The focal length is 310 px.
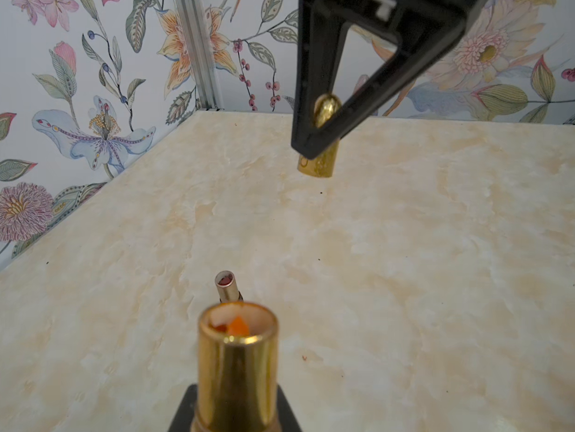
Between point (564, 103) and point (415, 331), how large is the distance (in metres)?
0.472

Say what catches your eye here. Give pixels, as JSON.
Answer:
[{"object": "gold lipstick tube", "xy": [237, 365]}, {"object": "orange stick", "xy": [237, 326]}]

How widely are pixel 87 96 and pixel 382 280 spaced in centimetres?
51.5

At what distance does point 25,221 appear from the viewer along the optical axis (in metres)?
0.414

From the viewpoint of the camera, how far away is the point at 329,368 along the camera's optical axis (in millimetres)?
257

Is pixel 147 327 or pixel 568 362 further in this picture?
pixel 147 327

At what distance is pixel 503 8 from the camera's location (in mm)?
507

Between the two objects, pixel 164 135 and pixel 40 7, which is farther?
pixel 164 135

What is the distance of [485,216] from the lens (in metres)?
0.375

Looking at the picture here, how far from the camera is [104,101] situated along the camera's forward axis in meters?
0.509

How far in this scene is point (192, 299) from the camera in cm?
31.4

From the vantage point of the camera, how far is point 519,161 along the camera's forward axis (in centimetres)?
44.2

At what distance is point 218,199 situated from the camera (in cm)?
43.9

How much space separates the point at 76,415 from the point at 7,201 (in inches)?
12.85

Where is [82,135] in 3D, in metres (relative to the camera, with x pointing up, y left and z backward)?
(0.128, 0.348, -0.481)

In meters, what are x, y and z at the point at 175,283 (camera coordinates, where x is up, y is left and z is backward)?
(-0.071, 0.127, -0.331)

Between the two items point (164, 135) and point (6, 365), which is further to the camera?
point (164, 135)

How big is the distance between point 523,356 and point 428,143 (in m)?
0.301
